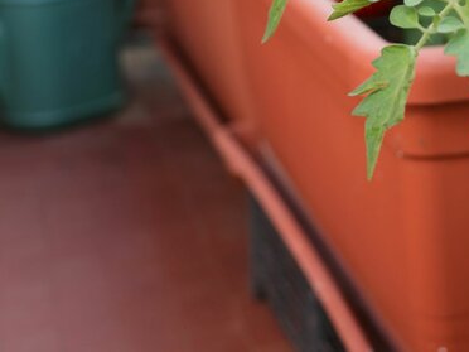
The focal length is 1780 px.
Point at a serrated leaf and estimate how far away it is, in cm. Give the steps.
Location: (385, 96)
Endpoints: (368, 177), (400, 44)
Apparent size = sqrt((400 - 368)**2 + (177 - 44)**2) = 137 px
Physical size ~ 6.3 cm
Distance = focal length * physical size / apparent size = 1780 * 6.3 / 137 = 81.9 cm
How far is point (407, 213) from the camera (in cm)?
109.0
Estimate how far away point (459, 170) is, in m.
1.069
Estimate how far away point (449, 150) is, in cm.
106.0
